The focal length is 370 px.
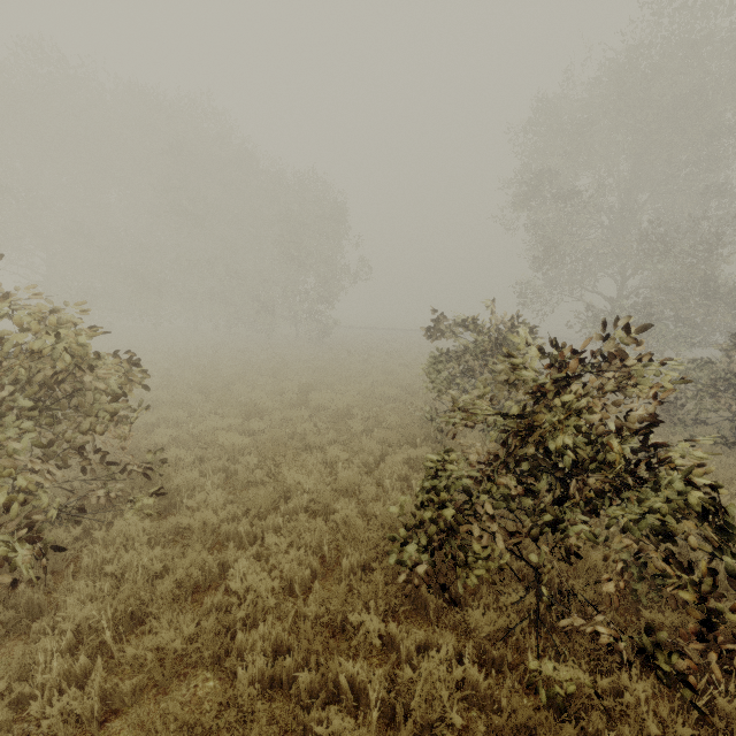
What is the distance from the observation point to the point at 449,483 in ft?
12.6

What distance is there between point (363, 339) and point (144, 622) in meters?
26.1

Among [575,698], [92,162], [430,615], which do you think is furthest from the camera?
[92,162]

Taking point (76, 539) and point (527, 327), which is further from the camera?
point (527, 327)

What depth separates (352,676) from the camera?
11.3ft

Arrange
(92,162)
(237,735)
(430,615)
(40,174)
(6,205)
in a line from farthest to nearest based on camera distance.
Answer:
(40,174)
(92,162)
(6,205)
(430,615)
(237,735)

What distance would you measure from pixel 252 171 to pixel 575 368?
29098 millimetres

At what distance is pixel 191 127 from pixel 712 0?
27.9 m

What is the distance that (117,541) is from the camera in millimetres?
4695

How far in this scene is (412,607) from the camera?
4.51 m

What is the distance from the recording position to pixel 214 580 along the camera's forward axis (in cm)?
479

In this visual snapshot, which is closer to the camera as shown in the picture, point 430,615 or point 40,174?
point 430,615

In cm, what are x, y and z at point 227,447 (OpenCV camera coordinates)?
(-301, 171, 785)

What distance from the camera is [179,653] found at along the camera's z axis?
11.5 feet

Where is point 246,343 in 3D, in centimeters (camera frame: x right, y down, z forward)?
(-804, -164, 2438)

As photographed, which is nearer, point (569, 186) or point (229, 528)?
point (229, 528)

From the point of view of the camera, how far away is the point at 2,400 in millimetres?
4062

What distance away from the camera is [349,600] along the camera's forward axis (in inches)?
164

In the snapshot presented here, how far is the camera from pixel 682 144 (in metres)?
16.8

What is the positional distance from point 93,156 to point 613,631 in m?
34.3

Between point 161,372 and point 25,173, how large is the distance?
855 inches

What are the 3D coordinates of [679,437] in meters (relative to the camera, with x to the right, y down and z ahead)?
(8.32, 1.86, 9.84)
